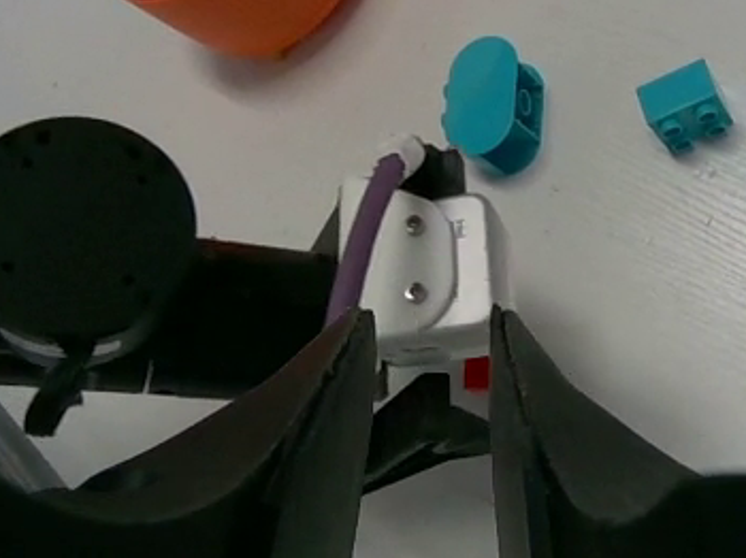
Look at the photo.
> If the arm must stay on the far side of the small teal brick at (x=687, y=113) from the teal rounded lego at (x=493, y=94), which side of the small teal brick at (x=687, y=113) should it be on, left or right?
right
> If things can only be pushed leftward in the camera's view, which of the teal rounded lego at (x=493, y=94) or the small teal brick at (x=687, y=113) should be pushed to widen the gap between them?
the teal rounded lego
